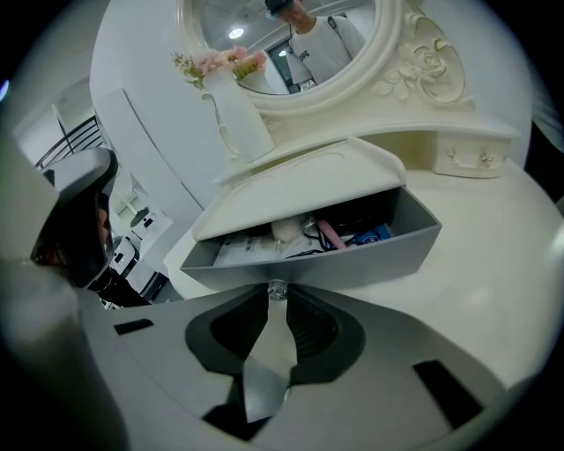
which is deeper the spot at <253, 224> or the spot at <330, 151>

The spot at <330, 151>.

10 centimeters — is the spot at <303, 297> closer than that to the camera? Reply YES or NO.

YES.

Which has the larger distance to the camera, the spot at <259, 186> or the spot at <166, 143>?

The spot at <166, 143>.

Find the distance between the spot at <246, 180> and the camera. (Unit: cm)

25.1 centimeters.

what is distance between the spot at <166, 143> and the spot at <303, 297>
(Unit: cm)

103.5 centimeters.

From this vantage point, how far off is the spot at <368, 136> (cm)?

16.4 centimeters.

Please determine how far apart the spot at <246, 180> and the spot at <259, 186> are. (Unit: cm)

7.3 centimeters.

